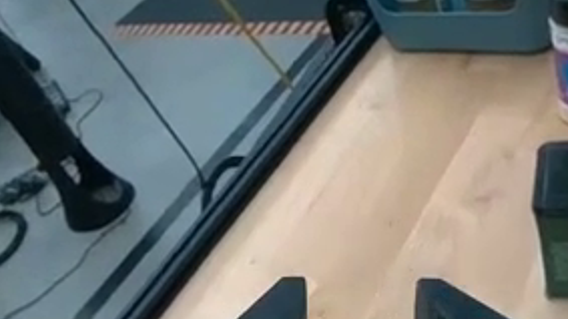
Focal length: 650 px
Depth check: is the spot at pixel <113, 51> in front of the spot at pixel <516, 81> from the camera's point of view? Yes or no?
no
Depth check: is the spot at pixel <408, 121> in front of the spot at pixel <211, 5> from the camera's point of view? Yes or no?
yes
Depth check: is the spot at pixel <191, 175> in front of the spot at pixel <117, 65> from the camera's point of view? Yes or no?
yes
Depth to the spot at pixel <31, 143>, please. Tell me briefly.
Estimated at 2.0 meters.
